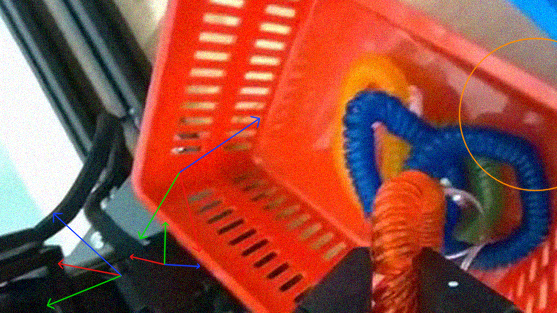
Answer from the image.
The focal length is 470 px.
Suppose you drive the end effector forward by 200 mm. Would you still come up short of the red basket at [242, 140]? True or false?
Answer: false
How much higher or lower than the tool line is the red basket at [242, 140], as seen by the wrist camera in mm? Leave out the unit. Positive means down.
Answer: -3
